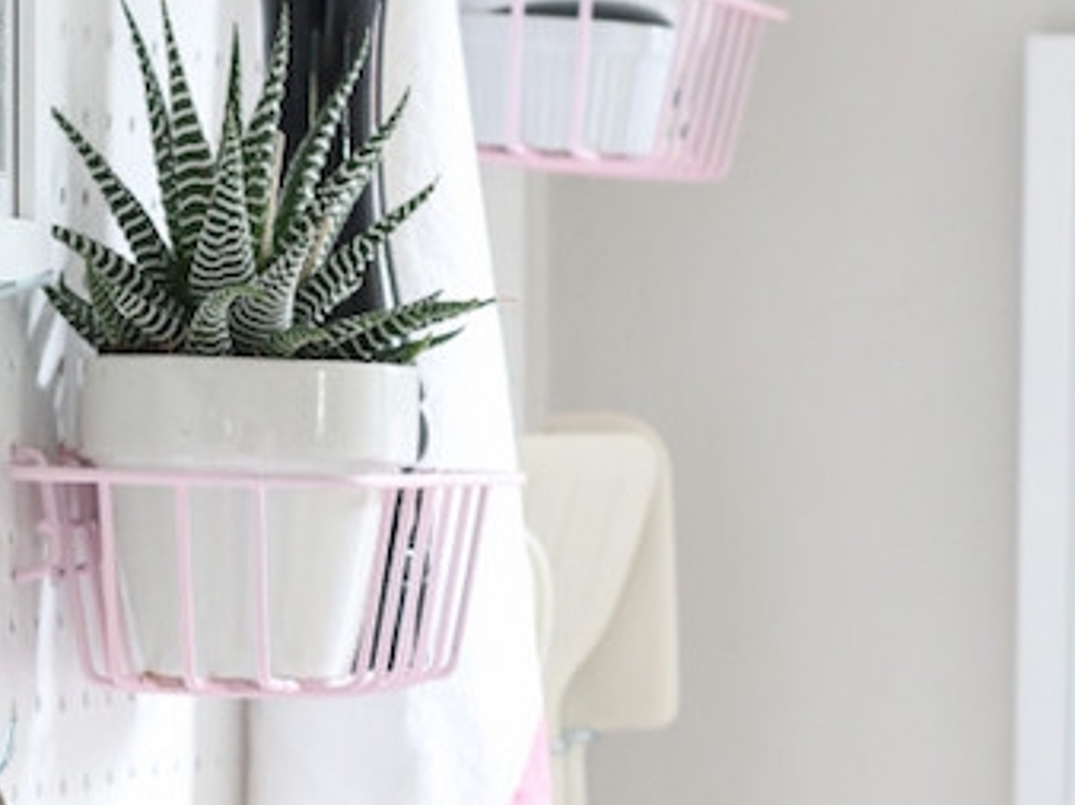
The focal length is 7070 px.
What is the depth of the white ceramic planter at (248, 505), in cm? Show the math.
Opposite edges: (77, 447), (419, 447)
Physical size ≈ 9.3 cm
Size in the image = 419 − 77 = 342 px
Distance = focal length × physical size ÷ size in the image = 7070 × 9.3 ÷ 342 = 192.3 cm
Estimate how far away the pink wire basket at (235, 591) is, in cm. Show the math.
Opposite edges: (15, 487), (517, 503)
Physical size ≈ 13.8 cm
Size in the image = √((517 − 15)² + (503 − 487)²) = 502 px
Distance = focal length × physical size ÷ size in the image = 7070 × 13.8 ÷ 502 = 194.4 cm
